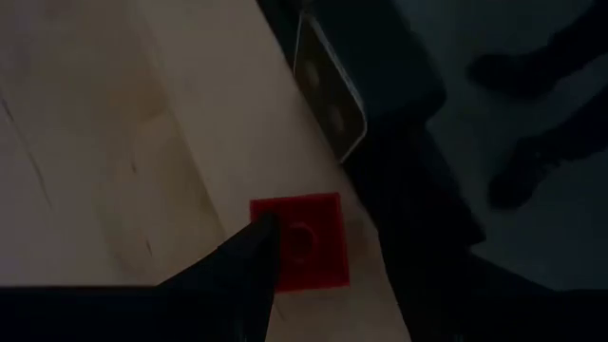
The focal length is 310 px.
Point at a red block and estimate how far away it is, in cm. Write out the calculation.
Pixel: (313, 242)
Edge pixels: (294, 197), (304, 288)
Size in the image = √((304 - 294)² + (288 - 197)²) = 92 px
Actual size ≈ 3.1 cm
Distance = focal length · actual size / size in the image = 310 · 3.1 / 92 = 10.4 cm
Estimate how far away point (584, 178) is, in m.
0.133
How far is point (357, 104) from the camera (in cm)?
8.3
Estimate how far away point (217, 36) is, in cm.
14.5
